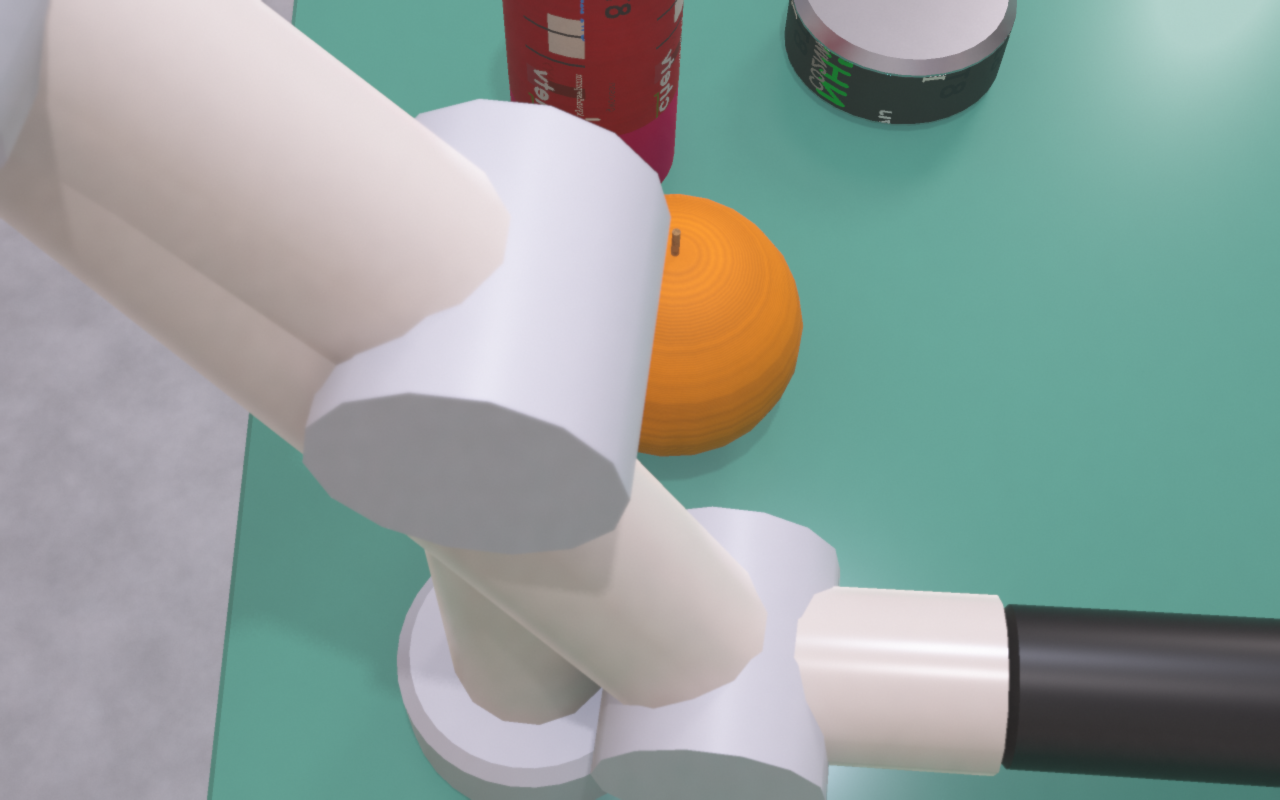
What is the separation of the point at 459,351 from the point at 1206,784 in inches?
11.79

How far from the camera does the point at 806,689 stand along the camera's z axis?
0.356m

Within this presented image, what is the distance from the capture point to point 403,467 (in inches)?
10.18

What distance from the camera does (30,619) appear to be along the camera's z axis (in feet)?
3.858

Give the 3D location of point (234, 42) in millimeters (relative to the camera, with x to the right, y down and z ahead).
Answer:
(-60, -53, 218)

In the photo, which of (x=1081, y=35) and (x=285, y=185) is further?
(x=1081, y=35)

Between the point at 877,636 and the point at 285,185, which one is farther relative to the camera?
the point at 877,636

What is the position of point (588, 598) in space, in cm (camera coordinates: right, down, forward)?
(-1.1, 4.2, 31.1)

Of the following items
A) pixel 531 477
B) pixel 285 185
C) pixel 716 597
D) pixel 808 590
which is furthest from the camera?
pixel 808 590

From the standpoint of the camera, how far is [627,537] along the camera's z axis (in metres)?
0.310

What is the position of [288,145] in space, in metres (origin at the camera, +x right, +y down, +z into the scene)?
(-0.053, -0.039, 0.223)

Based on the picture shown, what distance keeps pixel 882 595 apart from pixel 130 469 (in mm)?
1005

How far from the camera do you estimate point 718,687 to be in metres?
0.348

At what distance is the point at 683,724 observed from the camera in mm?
344

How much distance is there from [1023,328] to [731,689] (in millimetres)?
222

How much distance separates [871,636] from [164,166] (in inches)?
8.37

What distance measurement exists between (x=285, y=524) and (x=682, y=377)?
0.140 meters

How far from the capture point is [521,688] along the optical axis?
37.7cm

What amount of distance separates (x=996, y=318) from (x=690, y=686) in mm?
228

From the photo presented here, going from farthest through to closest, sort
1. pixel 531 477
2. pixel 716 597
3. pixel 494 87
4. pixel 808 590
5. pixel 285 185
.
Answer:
pixel 494 87, pixel 808 590, pixel 716 597, pixel 531 477, pixel 285 185

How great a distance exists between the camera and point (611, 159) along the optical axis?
26.9 cm

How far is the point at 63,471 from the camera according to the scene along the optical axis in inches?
49.02

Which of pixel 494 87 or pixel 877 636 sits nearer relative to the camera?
pixel 877 636
